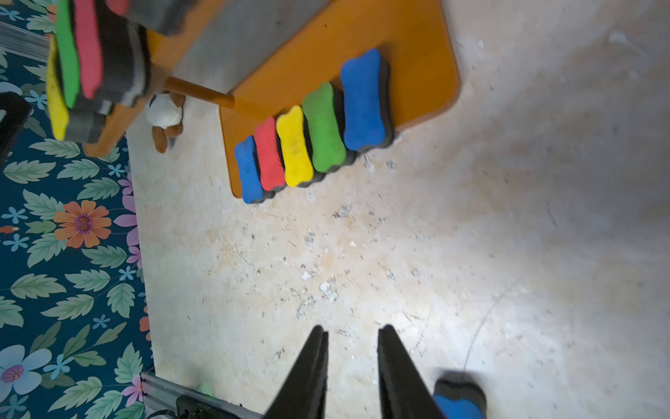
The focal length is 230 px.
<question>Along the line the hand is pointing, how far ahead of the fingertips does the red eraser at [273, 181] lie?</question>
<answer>I'd say 16.4 cm.</answer>
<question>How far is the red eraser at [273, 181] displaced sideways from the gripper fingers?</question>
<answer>I'd say 7.6 cm left.</answer>
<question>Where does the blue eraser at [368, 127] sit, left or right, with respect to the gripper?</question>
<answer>It's right for the blue eraser at [368, 127].</answer>
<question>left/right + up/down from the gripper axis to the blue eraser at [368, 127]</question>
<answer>Move the gripper 1.6 cm right and 5.6 cm up.</answer>
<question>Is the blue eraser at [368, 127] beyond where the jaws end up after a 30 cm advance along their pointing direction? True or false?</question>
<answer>False.</answer>
